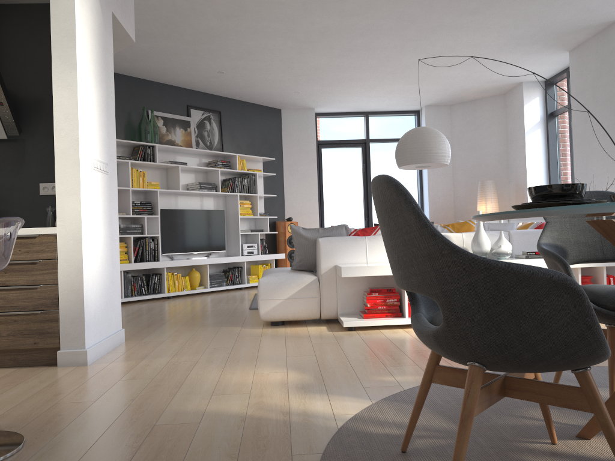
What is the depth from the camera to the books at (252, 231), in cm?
845.1
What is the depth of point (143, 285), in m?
6.822
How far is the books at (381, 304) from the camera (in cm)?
428.8
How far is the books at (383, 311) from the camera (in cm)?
428.9
